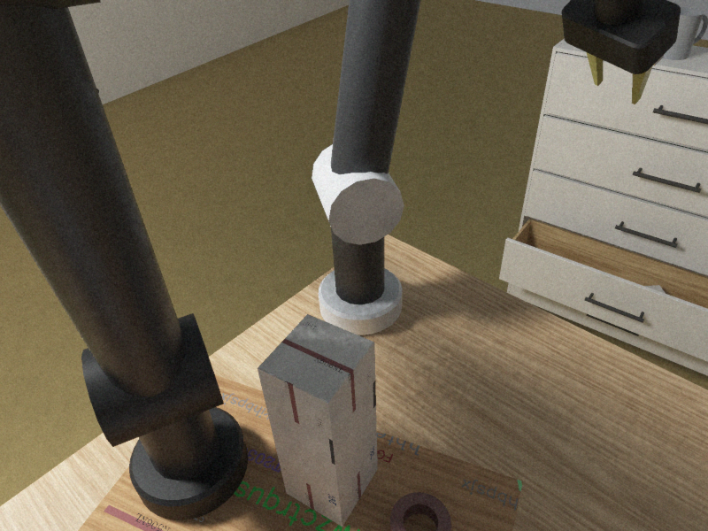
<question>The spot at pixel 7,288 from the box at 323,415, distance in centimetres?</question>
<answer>approx. 204.8cm</answer>
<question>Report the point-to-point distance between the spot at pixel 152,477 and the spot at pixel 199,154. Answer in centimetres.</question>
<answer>approx. 245.0cm</answer>
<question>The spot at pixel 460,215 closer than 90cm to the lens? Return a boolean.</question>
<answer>false</answer>
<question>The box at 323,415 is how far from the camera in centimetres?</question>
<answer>approx. 40.6cm</answer>
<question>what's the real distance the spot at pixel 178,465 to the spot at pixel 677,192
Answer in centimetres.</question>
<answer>approx. 134.2cm</answer>
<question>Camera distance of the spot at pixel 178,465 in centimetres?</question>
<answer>approx. 50.3cm</answer>
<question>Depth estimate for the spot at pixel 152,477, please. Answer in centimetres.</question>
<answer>approx. 52.2cm</answer>
